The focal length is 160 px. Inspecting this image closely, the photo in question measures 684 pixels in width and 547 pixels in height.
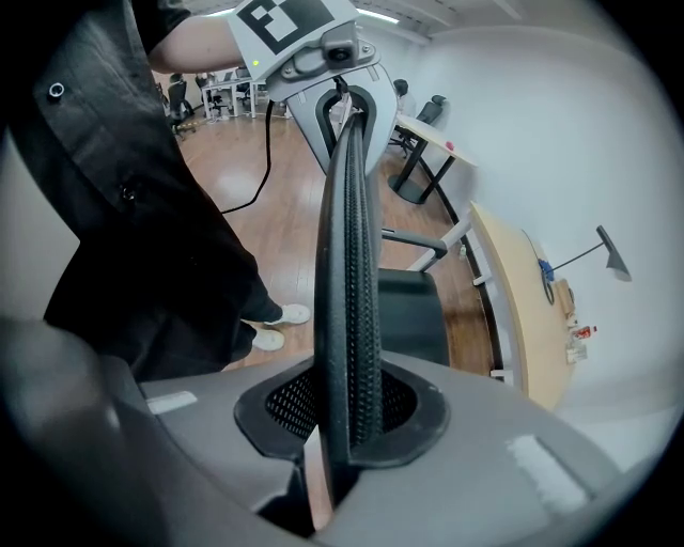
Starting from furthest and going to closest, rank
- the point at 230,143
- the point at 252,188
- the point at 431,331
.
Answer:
the point at 230,143 → the point at 252,188 → the point at 431,331

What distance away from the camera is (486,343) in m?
1.204

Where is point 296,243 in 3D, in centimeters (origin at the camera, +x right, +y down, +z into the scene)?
(-37.8, -20.1, 116.9)

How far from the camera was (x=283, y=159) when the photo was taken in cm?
159.8

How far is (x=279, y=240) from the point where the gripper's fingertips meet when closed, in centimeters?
118.2

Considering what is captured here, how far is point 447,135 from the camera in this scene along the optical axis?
177.5 centimetres

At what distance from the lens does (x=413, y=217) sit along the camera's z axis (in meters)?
1.660

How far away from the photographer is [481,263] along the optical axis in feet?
4.760

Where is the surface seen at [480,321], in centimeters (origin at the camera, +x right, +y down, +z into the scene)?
(133.4, 51.5, 129.6)

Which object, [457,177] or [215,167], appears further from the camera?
[457,177]

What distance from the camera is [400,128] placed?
2246mm

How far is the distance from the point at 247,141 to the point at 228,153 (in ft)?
1.256

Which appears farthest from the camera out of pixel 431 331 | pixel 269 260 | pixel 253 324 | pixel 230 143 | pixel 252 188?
pixel 230 143

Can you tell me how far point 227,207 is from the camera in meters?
1.159

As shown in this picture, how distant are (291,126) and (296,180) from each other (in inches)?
65.95

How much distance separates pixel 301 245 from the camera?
117.0cm

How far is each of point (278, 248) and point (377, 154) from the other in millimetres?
1111

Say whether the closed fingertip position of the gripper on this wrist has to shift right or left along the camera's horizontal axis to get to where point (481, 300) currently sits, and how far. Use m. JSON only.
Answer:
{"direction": "right", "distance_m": 1.445}

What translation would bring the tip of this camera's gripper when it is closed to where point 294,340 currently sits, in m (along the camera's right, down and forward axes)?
(-0.311, 0.377, 0.798)

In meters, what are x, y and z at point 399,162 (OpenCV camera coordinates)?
(0.834, -1.707, 2.226)

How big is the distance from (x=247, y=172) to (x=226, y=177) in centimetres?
23.3

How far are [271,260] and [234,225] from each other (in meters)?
0.465

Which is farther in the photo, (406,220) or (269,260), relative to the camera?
(406,220)

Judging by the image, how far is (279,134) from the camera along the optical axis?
6.226 ft

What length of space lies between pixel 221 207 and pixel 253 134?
5.503 feet

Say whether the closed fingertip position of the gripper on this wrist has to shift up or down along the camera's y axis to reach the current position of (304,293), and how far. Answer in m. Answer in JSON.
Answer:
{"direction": "down", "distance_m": 0.102}
